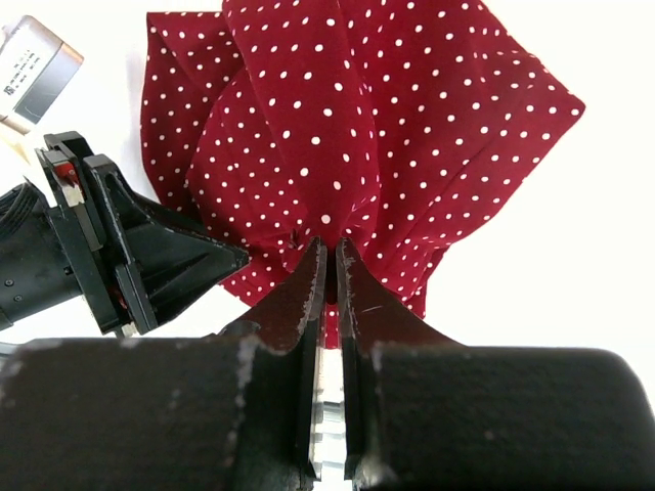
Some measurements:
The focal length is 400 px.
farther from camera: the spot at x=421, y=64 than the grey label at x=49, y=84?
[A] No
[B] Yes
=> [B] Yes
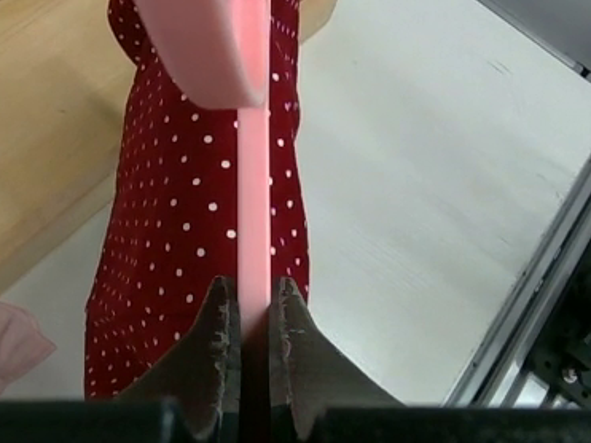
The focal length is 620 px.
farther from camera: the spot at x=231, y=344 than the spot at x=540, y=341?
[A] No
[B] Yes
=> [A] No
